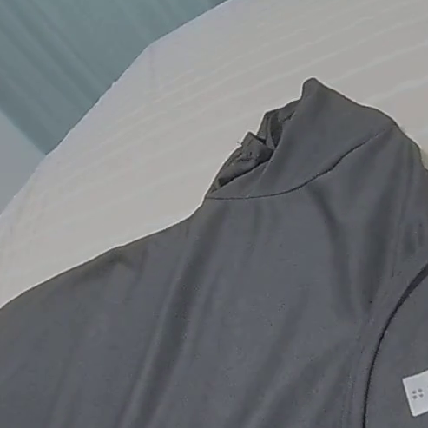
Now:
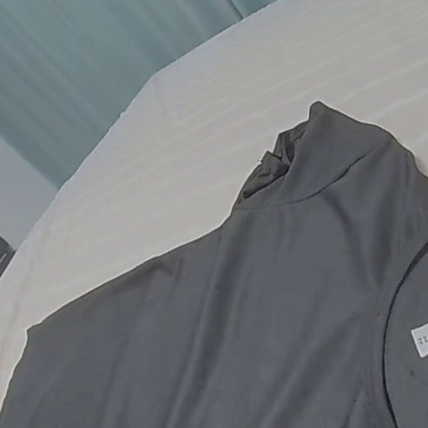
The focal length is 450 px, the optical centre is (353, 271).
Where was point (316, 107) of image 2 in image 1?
[310, 84]
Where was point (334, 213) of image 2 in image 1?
[319, 211]
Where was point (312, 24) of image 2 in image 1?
out of view
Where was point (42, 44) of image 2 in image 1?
[41, 9]
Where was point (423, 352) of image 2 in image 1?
[416, 408]
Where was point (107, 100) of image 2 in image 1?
[104, 70]
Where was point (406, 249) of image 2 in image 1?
[404, 267]
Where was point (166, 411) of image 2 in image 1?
out of view
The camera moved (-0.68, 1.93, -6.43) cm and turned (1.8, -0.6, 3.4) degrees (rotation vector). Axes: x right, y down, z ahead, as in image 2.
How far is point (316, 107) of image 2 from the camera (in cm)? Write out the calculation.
Same point in image 1: (310, 84)
Lens distortion: too large to triangulate
Depth ≈ 51.1 cm
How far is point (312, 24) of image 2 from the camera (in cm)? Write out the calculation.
Same point in image 1: out of view, so can't triangulate
Depth ≈ 85.0 cm
